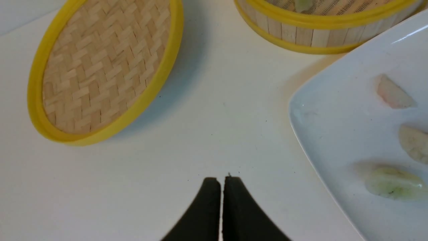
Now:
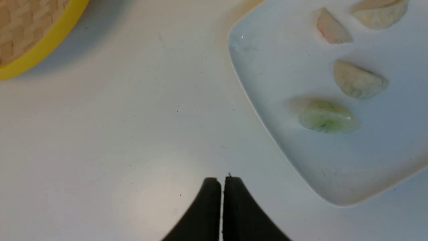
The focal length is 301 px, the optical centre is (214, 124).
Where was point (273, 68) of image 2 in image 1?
[334, 132]
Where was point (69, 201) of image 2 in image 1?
out of view
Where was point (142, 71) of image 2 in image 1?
[207, 134]
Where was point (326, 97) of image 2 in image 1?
[392, 162]
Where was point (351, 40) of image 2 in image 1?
[415, 105]
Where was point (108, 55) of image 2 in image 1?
[178, 120]
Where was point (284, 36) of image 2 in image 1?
[344, 102]
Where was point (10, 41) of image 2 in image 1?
[99, 110]
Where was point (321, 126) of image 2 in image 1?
[389, 192]
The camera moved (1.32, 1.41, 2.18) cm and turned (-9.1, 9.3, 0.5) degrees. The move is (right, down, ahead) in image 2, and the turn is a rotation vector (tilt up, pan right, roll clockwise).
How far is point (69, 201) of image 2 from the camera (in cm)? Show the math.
In image 1: out of view, so can't triangulate
Estimated depth ~ 33.5 cm
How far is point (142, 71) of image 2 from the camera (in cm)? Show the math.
In image 1: (207, 134)
Lens distortion: small
Without the rotation = (207, 134) rotated by (9.1, -9.3, -0.5) degrees = (157, 86)
Disparity in x = 157 - 142 = 15 px
Pixels from centre = 157 - 214 = -57 px
Depth = (focal length * move right - pixels from centre * move ahead) / disparity = (301 * 1.32 - (-57) * 2.18) / 15 = (397.32 - (-124.26)) / 15 = 521.58 / 15 = 34.8 cm
